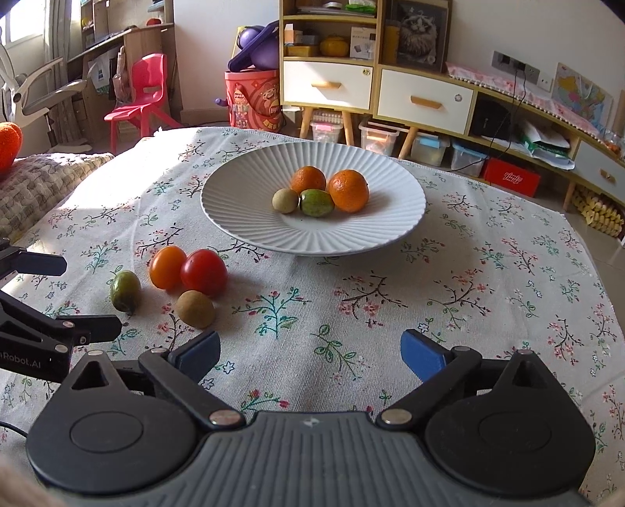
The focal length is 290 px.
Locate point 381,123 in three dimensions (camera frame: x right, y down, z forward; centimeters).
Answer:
(30.3, -60.6, 111.3)

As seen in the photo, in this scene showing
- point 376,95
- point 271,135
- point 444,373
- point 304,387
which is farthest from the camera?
point 376,95

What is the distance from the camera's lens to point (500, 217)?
0.329 metres

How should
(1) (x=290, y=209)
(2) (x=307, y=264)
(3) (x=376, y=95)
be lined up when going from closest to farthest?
(2) (x=307, y=264) < (1) (x=290, y=209) < (3) (x=376, y=95)

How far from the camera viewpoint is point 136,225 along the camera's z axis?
0.925 ft

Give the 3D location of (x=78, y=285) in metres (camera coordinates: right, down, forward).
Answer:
(-0.227, 0.020, 0.218)

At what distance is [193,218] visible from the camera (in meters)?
0.287

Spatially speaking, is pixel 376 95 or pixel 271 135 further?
pixel 376 95

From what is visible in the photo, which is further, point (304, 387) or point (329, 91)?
point (329, 91)

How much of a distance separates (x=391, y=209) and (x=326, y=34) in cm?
121.5

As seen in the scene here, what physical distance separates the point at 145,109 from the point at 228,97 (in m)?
0.401

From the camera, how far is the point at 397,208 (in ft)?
0.852

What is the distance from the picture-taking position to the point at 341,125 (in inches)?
45.41

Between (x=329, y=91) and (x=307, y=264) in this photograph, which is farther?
(x=329, y=91)

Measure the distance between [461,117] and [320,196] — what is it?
1.011 meters

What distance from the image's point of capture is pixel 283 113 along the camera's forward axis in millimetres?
1303

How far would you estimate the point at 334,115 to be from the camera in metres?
1.131

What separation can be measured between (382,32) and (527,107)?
644 mm

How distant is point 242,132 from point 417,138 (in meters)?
0.914

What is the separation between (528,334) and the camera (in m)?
0.197

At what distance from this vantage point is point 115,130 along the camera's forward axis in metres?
1.151

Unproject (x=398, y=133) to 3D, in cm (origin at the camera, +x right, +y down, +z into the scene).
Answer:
(37.1, -55.8, 110.1)

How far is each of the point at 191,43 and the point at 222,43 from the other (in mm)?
218
